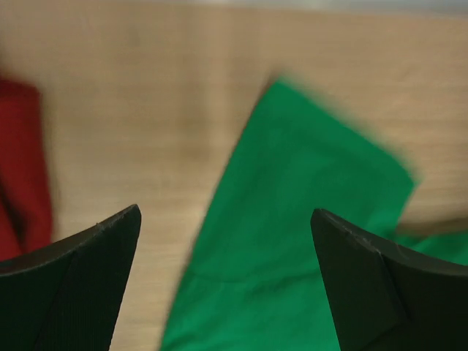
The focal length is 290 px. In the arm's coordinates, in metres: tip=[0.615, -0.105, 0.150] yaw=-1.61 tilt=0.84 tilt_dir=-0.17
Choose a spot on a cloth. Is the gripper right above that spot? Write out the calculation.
Cloth: pixel (25, 197)
Going straight down, the gripper lands at: (211, 192)
Gap right in the picture ≈ -0.143 m
Gap up in the picture ≈ -0.001 m
Picture right, in the arm's axes = (cos(yaw), sin(yaw)) = (cos(-1.61), sin(-1.61)) = (-0.039, -0.999)
Picture up, in the arm's axes = (-sin(yaw), cos(yaw)) = (0.999, -0.039)
Move = gap right · picture right + gap up · picture up = -0.143 · (-0.039, -0.999) + (-0.001) · (0.999, -0.039) = (0.005, 0.143) m
Goal = tip + move = (0.615, -0.105) + (0.005, 0.143) = (0.620, 0.038) m
Distance to move = √(0.005² + 0.143²) = 0.143 m
Lined up (within 0.02 m)? 0.143 ≥ 0.02, so no
